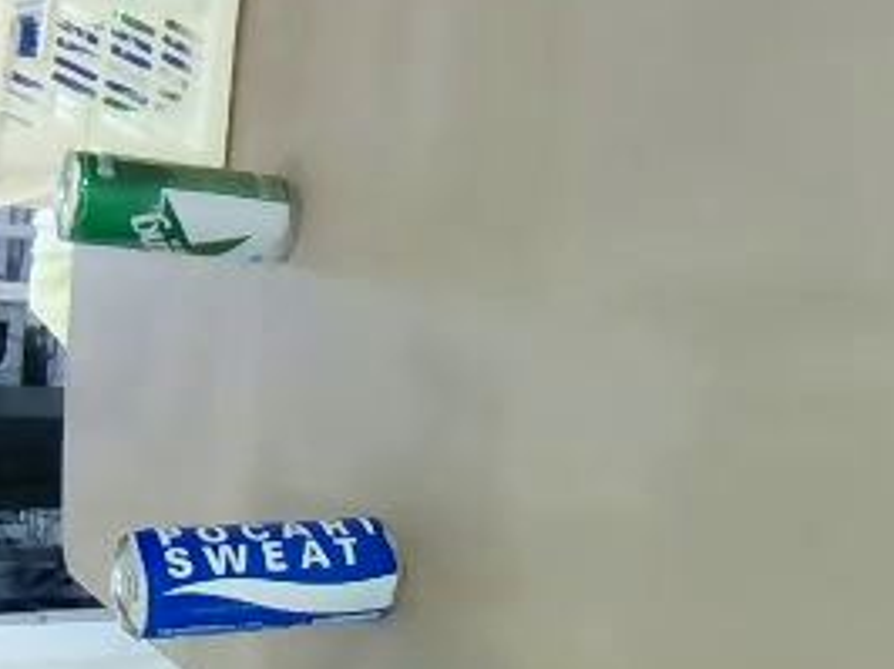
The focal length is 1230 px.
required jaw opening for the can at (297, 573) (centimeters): 4
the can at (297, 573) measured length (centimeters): 13
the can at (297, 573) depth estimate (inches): 20
